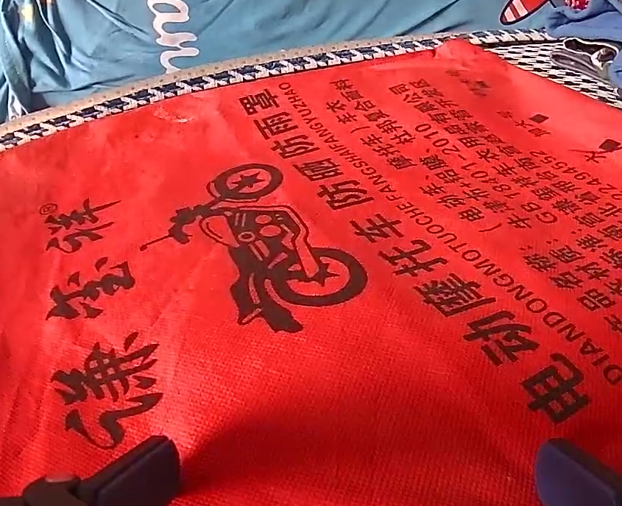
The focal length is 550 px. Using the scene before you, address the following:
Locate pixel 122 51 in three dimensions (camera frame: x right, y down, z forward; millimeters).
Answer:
(-177, -190, 466)

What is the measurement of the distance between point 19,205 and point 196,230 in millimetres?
132

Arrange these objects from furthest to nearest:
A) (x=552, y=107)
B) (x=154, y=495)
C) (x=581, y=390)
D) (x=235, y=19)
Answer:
(x=235, y=19) > (x=552, y=107) > (x=581, y=390) > (x=154, y=495)

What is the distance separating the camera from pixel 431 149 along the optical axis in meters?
0.312

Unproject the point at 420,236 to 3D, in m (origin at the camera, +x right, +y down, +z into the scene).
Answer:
(0.049, -0.008, 0.241)

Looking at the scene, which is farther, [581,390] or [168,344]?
[168,344]

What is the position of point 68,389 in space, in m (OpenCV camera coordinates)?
(-0.091, 0.048, 0.184)

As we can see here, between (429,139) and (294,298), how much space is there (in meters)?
0.162

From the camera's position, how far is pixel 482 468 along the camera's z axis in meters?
0.136

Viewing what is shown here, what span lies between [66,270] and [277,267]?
0.105 m

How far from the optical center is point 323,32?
532 millimetres

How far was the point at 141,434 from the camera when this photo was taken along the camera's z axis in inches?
6.50

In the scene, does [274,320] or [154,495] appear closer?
[154,495]

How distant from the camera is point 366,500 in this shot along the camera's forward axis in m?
0.134

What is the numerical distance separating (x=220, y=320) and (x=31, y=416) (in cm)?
8.1

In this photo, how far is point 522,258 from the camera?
219mm

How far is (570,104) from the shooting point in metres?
0.347

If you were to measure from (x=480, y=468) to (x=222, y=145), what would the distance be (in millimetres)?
256

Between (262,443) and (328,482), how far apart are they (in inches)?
0.97

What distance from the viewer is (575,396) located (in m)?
0.151

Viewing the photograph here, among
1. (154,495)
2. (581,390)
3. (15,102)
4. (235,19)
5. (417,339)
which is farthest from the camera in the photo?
(235,19)

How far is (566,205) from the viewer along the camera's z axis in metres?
0.253
